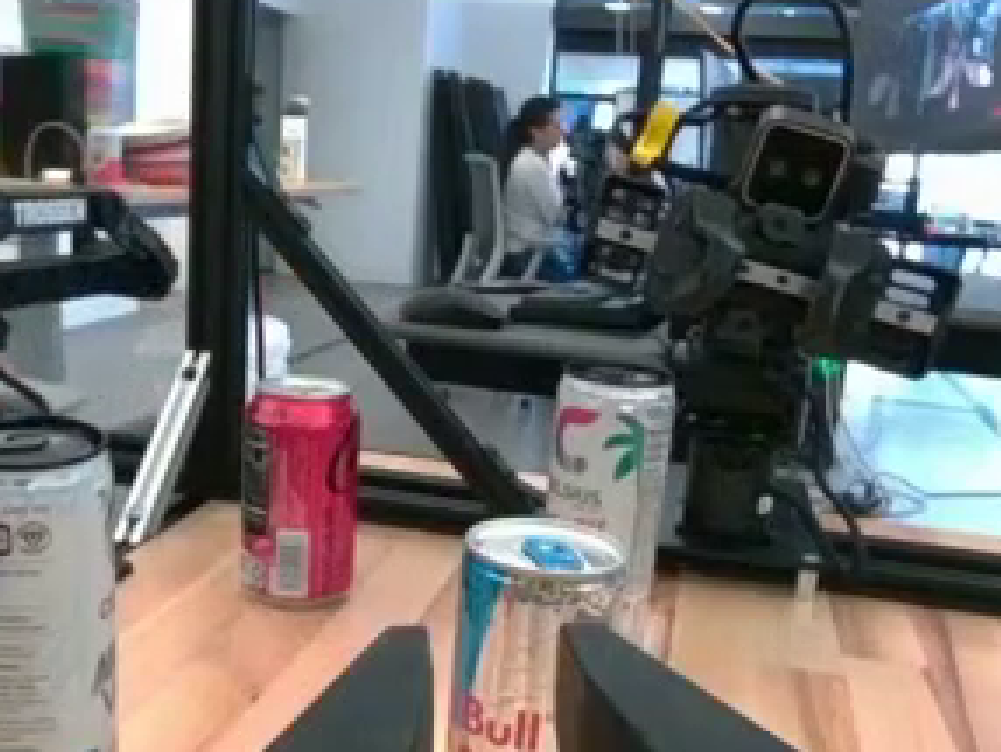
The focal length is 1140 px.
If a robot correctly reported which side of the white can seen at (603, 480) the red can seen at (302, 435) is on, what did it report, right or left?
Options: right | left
left
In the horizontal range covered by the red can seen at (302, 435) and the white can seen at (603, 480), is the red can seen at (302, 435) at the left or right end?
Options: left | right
left
